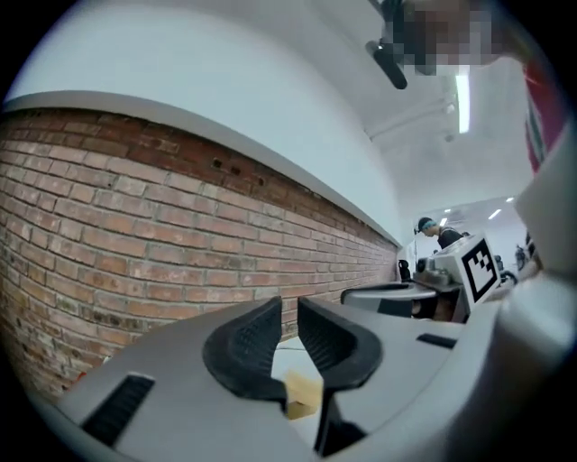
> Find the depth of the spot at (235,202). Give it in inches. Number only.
19.7
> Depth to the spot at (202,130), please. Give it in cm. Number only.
35.9
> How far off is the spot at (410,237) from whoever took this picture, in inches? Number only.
98.2
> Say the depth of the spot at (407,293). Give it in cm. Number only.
10.7
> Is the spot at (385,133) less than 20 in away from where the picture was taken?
Nope.
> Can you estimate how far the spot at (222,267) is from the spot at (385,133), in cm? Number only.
242.9
